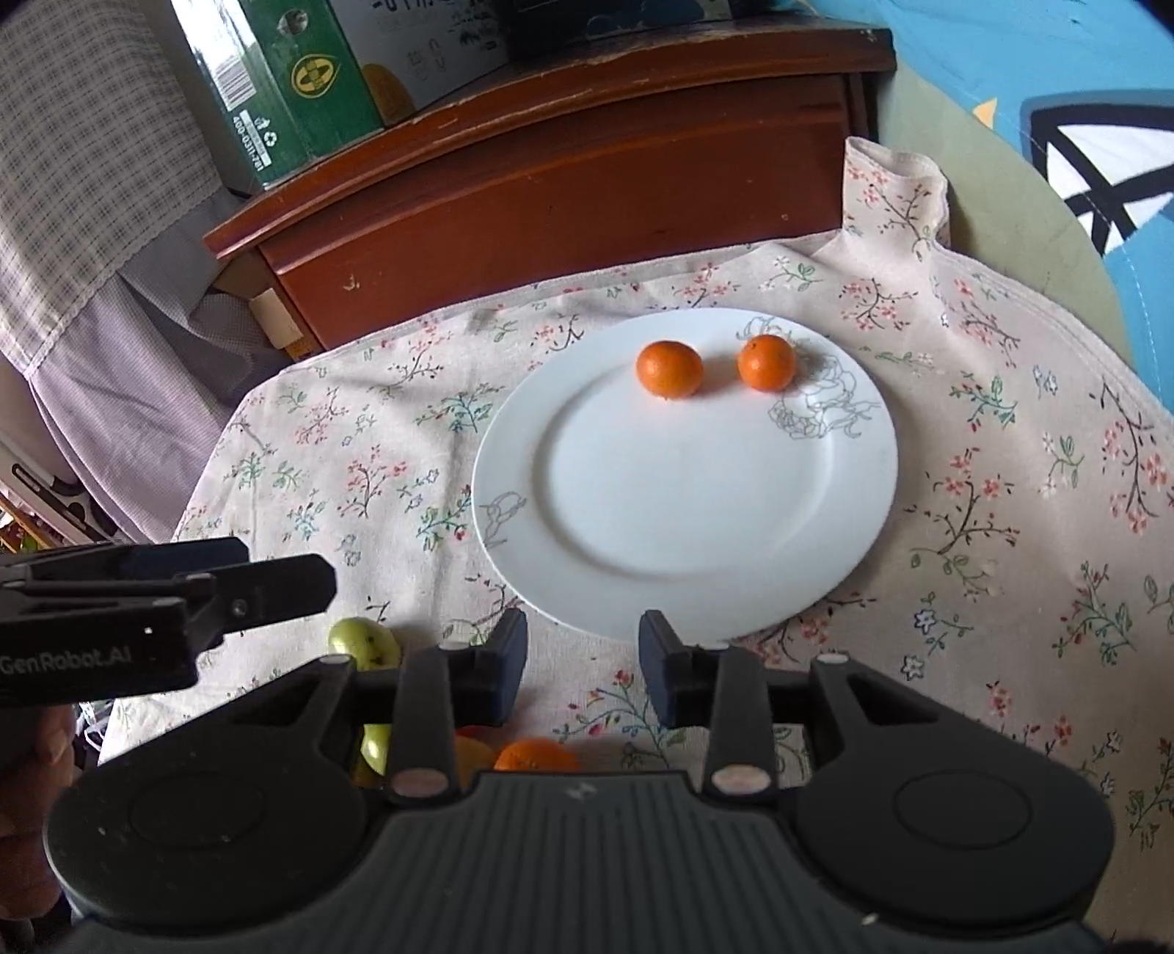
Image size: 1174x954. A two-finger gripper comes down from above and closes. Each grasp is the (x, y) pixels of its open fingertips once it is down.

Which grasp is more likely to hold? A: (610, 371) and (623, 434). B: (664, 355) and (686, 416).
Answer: B

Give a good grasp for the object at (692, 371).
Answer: [[613, 393], [731, 365]]

